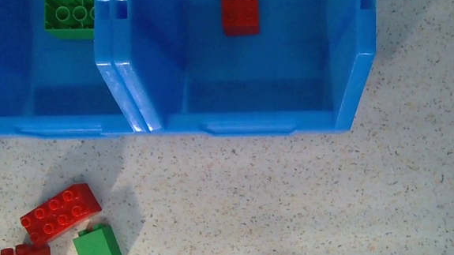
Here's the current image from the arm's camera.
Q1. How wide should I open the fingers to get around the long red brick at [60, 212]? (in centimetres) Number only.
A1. 3.2

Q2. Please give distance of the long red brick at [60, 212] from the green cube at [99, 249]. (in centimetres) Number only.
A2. 4.9

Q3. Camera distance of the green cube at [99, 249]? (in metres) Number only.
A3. 0.285

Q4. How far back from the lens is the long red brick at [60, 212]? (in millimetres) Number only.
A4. 283

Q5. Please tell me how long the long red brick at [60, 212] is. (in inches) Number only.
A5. 2.6

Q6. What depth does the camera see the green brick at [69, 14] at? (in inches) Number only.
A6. 10.7

